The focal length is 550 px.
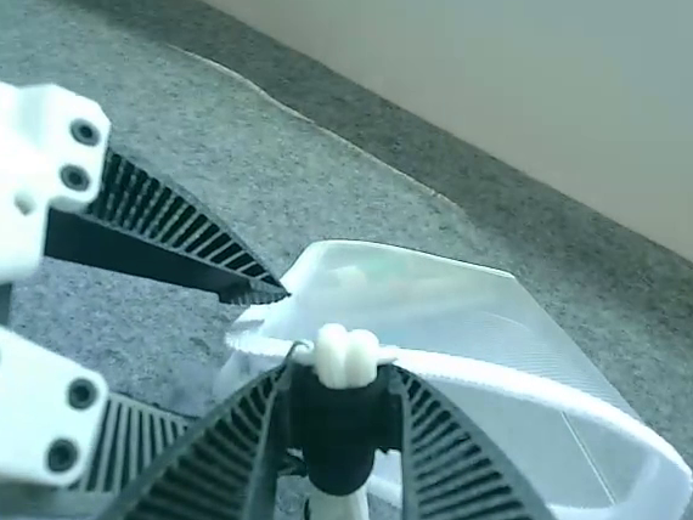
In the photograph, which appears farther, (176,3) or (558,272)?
(176,3)

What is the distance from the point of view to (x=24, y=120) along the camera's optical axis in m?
0.10

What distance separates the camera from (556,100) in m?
0.42

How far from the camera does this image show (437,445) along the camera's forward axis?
97mm

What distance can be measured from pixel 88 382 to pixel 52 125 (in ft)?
0.16

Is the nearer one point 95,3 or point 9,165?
point 9,165

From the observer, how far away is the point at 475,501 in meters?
0.08

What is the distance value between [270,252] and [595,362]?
7.97 inches

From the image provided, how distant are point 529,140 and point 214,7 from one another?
341 mm

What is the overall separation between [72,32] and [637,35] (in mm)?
433

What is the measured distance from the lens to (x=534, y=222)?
40.9 cm

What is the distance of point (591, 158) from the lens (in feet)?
1.41

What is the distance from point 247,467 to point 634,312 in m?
0.34

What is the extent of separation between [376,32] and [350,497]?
1.427 feet

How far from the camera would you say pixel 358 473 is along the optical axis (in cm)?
12.6

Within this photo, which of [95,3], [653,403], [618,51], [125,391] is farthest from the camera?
[95,3]

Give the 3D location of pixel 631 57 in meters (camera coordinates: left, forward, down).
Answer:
(-0.202, 0.386, -0.143)

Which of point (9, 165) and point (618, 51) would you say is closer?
point (9, 165)

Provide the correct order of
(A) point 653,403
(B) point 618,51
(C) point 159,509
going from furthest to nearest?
(B) point 618,51
(A) point 653,403
(C) point 159,509

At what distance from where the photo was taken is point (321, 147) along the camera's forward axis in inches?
16.48

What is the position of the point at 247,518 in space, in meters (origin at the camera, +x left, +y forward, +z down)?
(0.015, 0.083, 0.039)

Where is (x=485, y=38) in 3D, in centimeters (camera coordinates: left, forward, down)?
(-11.0, 43.4, -17.5)

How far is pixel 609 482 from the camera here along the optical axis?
243 mm
